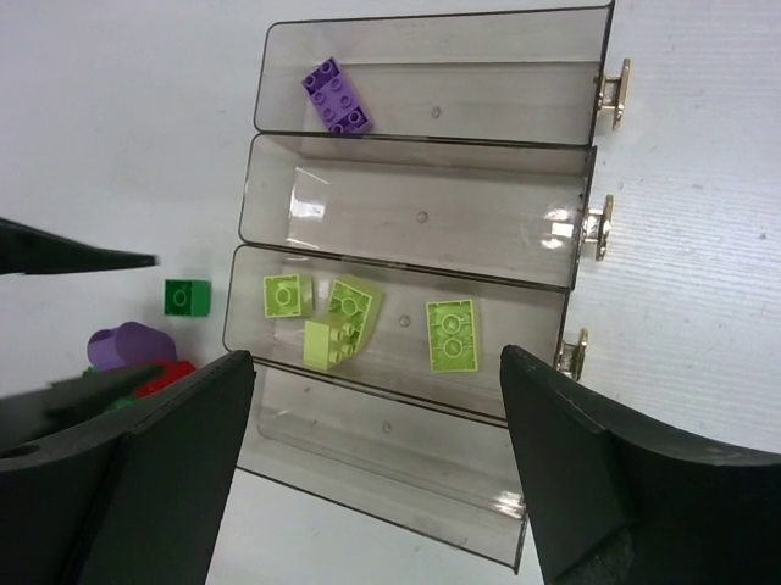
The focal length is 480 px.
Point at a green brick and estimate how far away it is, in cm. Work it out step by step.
Position in the image: (188, 297)
Endpoints: (165, 298), (210, 298)
Size in pixels = 210 − 165 = 45 px
Physical size ≈ 3.8 cm
Depth = focal length × physical size ÷ size in pixels = 480 × 3.8 ÷ 45 = 40.5 cm
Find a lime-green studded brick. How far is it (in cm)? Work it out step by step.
Position in the image: (454, 352)
Endpoints: (451, 301), (454, 371)
Size in pixels = √((454 − 451)² + (371 − 301)²) = 70 px
Physical size ≈ 4.7 cm
Depth = focal length × physical size ÷ size in pixels = 480 × 4.7 ÷ 70 = 32.2 cm
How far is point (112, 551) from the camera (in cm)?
7.5
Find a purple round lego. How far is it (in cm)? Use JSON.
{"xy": [131, 344], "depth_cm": 39.1}
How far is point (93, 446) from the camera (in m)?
0.08
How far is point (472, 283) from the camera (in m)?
0.34
